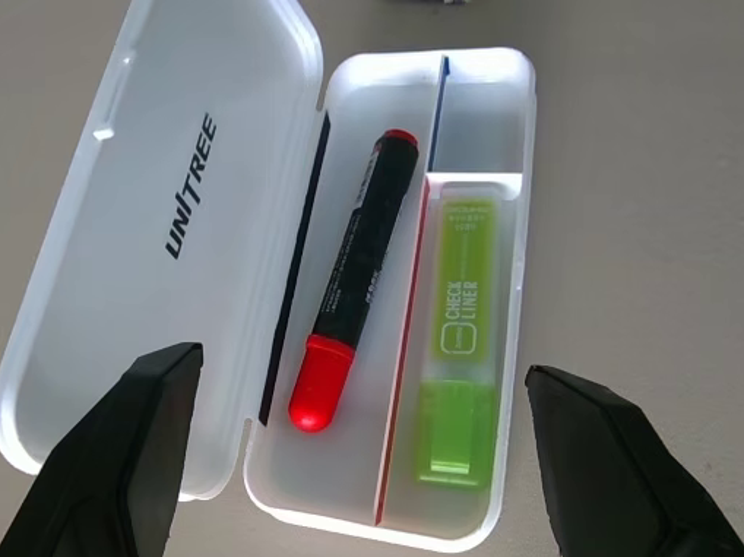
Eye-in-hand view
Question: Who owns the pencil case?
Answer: Can't tell from the photo.

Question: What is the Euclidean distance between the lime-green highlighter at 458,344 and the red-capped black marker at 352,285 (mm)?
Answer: 45 millimetres

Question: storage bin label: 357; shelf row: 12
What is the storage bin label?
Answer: The storage bin label is 357.

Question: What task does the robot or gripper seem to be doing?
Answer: It seems to be putting stationery into a pencil case or taking it out.

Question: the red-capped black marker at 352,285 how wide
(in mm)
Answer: 17 millimetres

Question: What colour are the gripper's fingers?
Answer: They are black.

